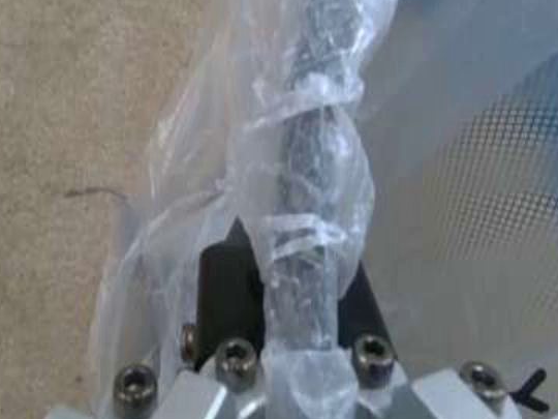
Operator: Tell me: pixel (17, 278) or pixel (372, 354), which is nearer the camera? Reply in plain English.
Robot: It looks like pixel (372, 354) is nearer.
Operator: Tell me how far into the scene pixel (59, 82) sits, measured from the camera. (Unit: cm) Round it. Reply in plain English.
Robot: Its depth is about 45 centimetres.
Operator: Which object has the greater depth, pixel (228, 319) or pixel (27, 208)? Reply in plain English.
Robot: Looks like pixel (27, 208).
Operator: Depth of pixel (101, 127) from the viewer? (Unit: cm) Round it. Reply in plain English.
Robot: It's 45 centimetres away.
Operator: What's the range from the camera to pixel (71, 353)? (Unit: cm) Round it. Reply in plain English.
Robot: It's roughly 39 centimetres from the lens.
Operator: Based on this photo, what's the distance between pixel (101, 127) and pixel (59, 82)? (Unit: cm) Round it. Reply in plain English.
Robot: Roughly 5 centimetres.
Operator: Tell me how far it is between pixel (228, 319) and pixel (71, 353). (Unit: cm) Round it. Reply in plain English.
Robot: 32 centimetres
